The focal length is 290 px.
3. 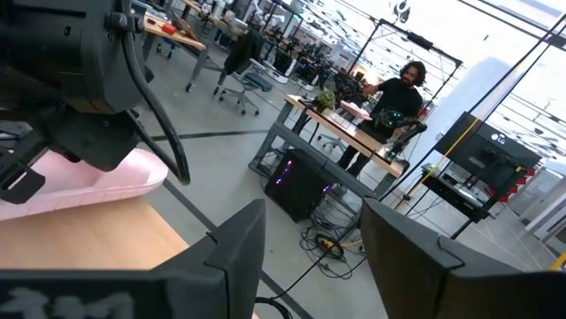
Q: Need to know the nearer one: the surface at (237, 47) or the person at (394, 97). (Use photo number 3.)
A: the person at (394, 97)
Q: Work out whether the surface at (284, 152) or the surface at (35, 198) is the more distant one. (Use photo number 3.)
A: the surface at (284, 152)
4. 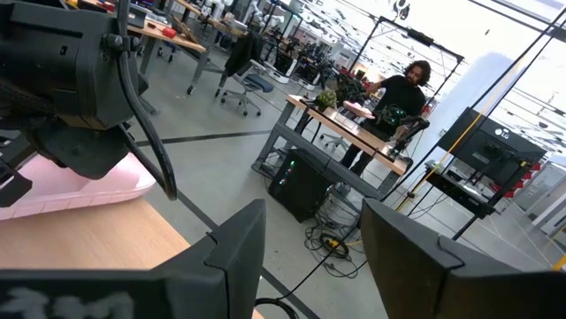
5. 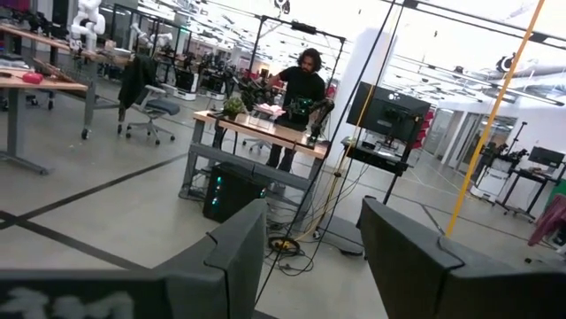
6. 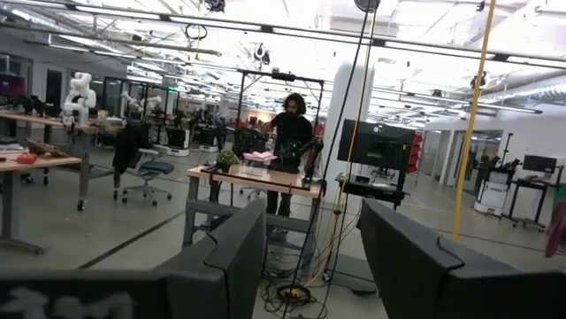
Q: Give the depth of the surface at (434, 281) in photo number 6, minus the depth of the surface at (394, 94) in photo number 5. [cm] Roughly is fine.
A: -229 cm
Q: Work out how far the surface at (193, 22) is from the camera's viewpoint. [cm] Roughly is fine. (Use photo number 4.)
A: approx. 374 cm
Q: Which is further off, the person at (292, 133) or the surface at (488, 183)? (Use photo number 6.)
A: the surface at (488, 183)
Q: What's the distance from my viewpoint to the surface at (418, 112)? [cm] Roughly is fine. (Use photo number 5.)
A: approx. 229 cm
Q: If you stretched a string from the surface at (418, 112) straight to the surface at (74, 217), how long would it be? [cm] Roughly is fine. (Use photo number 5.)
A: approx. 271 cm
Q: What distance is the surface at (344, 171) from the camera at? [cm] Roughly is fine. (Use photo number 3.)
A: approx. 250 cm
